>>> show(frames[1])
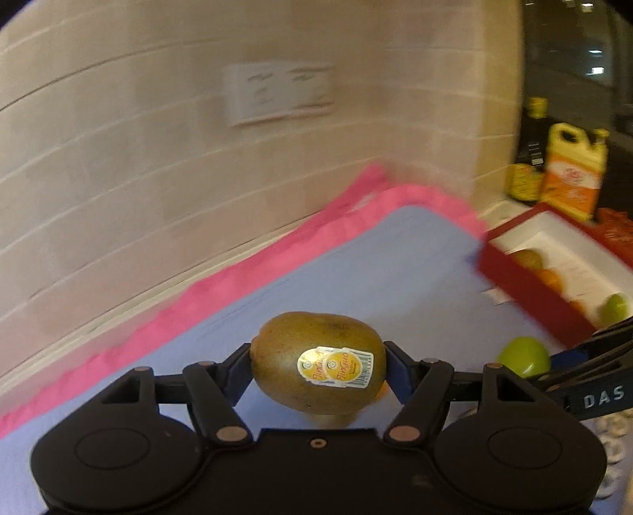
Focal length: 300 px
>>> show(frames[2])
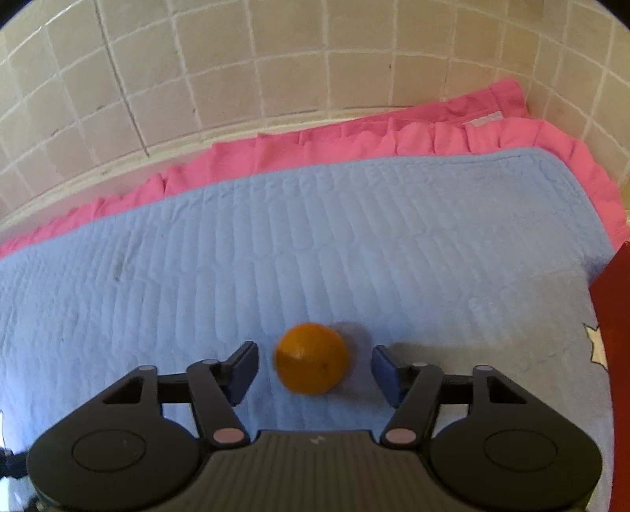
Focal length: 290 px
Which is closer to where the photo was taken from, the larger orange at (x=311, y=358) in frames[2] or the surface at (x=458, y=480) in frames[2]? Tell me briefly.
The surface at (x=458, y=480) in frames[2] is the nearer one.

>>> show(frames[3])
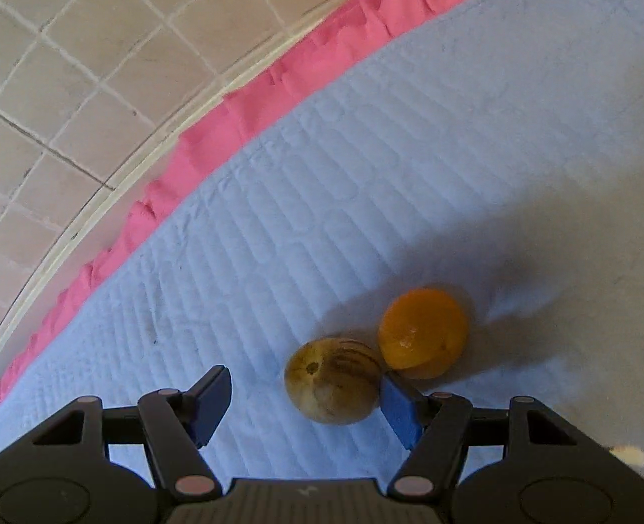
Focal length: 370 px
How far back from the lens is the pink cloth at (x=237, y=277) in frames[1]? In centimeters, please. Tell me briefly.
It's 40.8 centimetres away.

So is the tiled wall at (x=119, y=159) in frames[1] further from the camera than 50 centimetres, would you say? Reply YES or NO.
NO.

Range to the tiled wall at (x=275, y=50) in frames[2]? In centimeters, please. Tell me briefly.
It's about 23.4 centimetres away.

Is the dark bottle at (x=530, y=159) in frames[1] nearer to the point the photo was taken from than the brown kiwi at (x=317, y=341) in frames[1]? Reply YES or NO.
NO.

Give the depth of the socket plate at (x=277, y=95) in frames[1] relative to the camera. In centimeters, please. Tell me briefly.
It's 35.3 centimetres away.

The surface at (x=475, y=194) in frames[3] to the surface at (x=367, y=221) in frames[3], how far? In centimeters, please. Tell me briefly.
It comes to 6.4 centimetres.

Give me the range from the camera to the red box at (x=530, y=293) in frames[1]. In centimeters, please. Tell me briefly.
31.3 centimetres or so.

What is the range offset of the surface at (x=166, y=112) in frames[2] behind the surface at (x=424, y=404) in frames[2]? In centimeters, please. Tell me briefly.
Something like 19.7 centimetres.

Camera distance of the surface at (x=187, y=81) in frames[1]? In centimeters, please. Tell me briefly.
27.0 centimetres, roughly.

